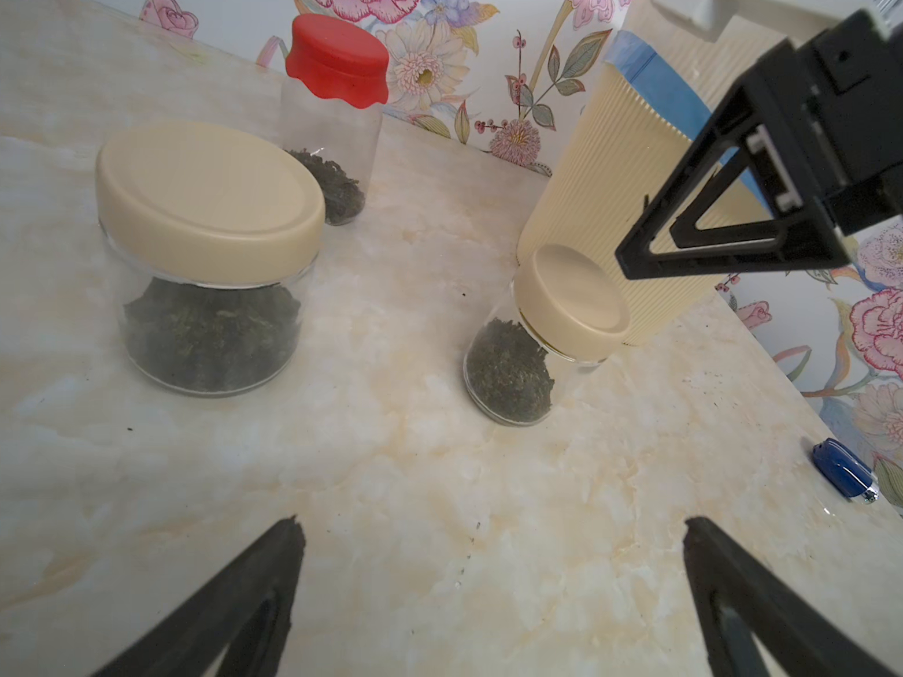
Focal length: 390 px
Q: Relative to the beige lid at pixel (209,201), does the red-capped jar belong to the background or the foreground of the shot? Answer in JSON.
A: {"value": "the background"}
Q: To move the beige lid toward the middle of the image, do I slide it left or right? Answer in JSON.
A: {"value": "right"}
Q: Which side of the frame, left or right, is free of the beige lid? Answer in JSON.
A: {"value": "right"}
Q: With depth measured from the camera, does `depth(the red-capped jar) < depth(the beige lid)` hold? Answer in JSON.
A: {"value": "no"}
